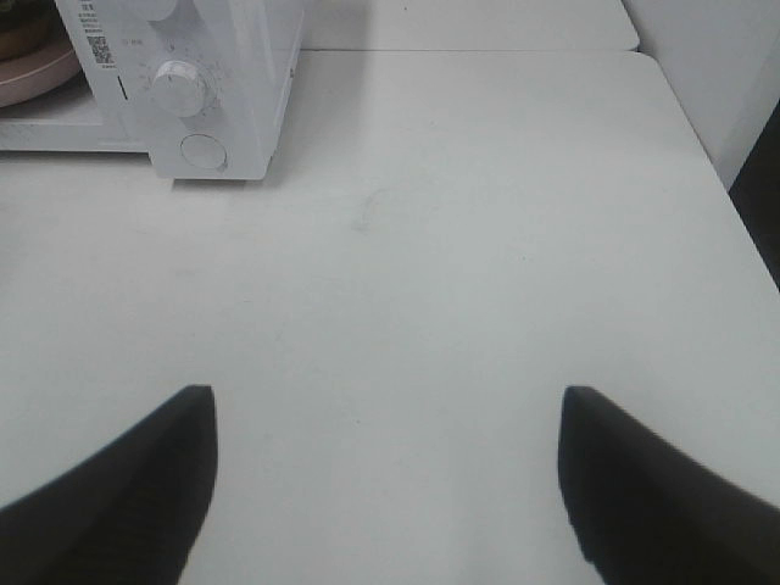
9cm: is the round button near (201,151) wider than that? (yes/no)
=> no
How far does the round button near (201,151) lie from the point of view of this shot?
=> 49.7cm
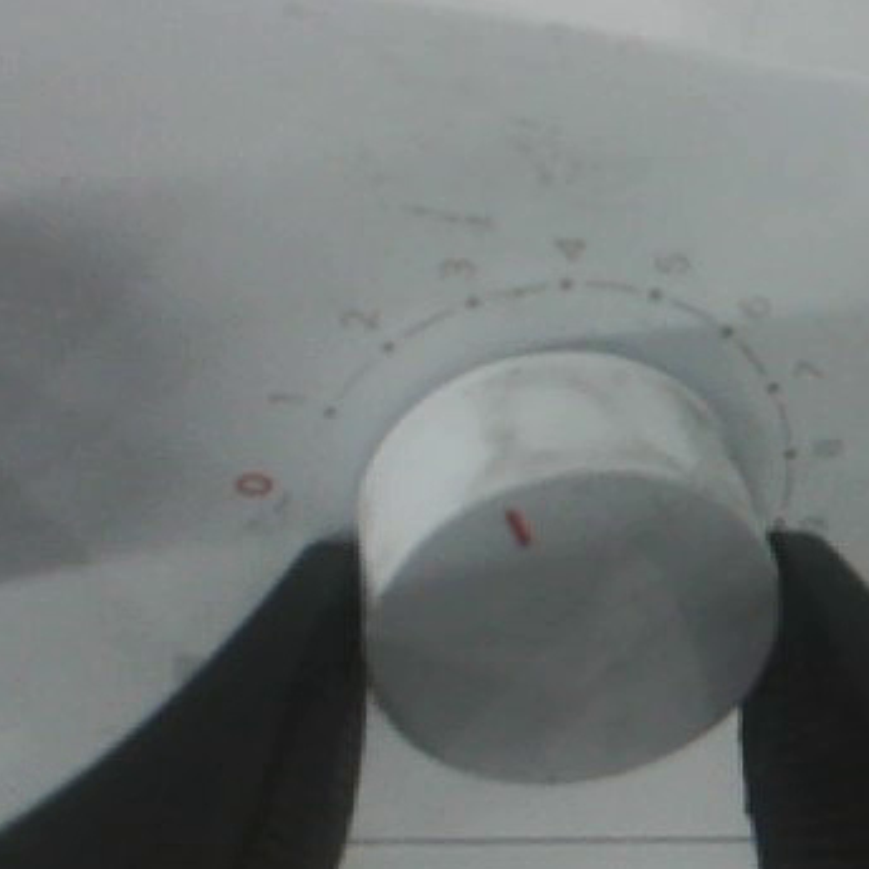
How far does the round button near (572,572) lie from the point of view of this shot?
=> 10.3cm
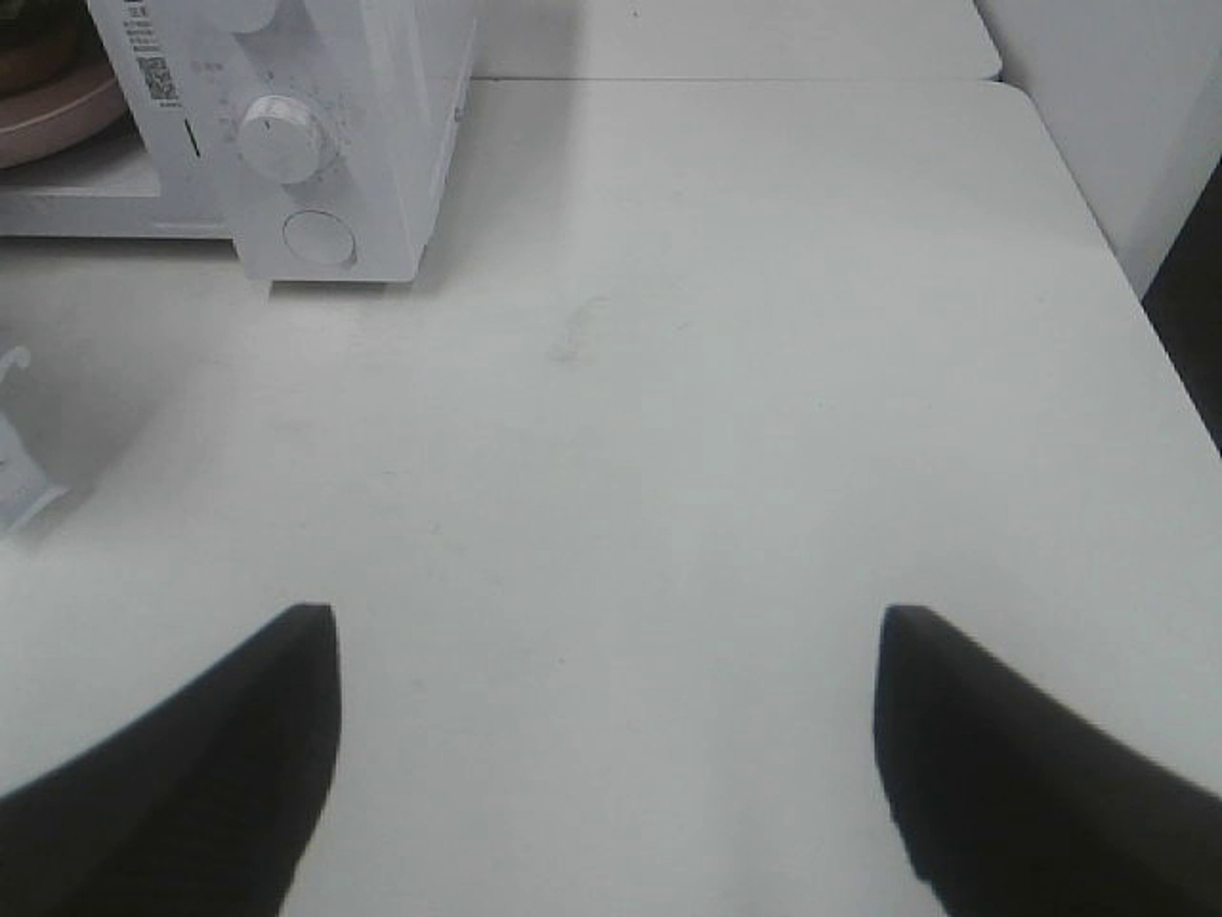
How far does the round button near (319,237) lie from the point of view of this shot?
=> 49.7cm
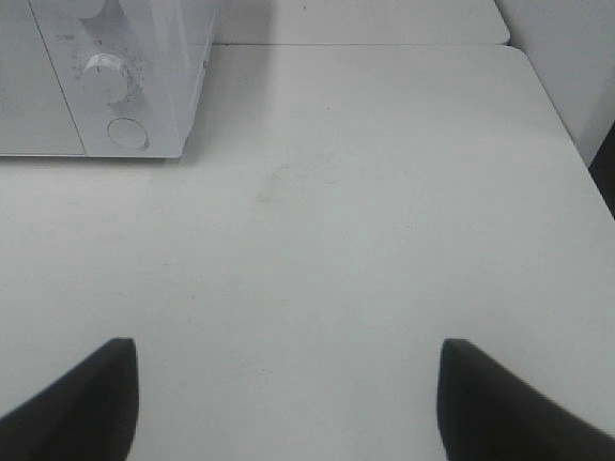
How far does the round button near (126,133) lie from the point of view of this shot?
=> 49.7cm
